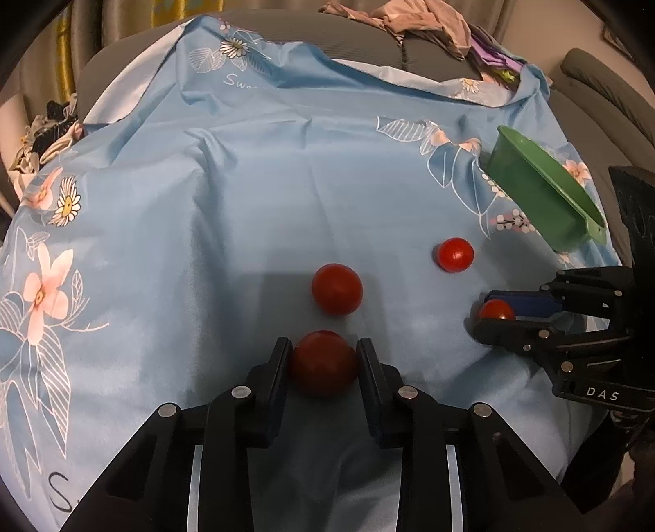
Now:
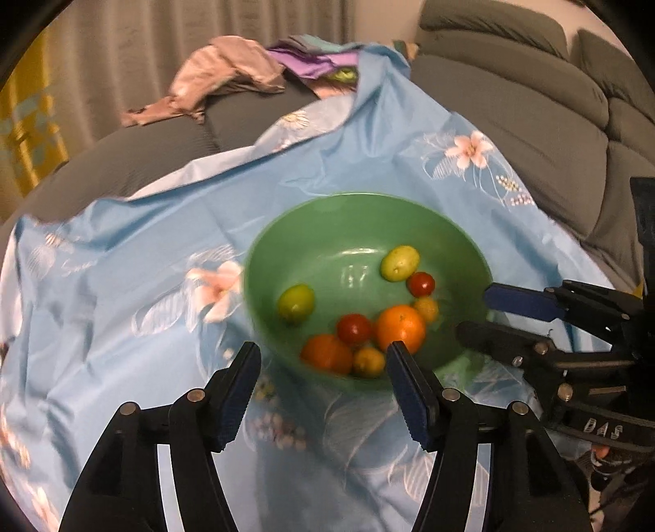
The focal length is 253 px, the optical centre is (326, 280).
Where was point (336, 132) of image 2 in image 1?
[494, 109]
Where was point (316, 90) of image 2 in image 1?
[482, 74]
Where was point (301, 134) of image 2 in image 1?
[470, 96]
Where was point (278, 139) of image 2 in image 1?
[456, 90]
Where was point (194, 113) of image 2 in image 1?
[397, 36]
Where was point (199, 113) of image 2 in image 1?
[400, 38]
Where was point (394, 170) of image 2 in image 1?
hidden
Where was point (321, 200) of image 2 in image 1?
[520, 134]
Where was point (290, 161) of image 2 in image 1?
[459, 109]
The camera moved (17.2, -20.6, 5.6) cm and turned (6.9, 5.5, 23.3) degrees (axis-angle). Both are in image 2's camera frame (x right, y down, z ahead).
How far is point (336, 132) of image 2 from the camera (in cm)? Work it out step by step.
In image 1: (494, 109)
Lens distortion: too large to triangulate
Depth ≈ 47.4 cm
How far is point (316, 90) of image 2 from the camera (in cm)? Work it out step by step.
In image 1: (482, 74)
Lens distortion: too large to triangulate
Depth ≈ 49.8 cm
